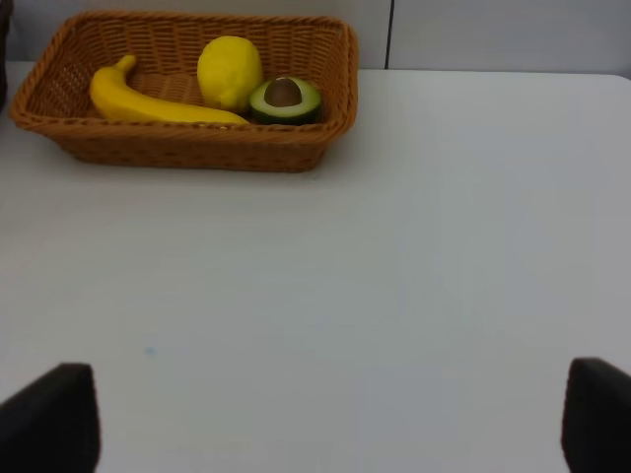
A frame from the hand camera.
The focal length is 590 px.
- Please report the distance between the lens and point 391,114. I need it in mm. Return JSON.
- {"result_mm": 615}
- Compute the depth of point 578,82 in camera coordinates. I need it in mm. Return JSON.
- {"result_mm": 655}
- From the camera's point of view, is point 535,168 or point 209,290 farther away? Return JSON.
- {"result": "point 535,168"}
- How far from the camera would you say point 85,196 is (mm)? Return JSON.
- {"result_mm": 528}
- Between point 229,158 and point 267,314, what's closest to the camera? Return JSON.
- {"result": "point 267,314"}
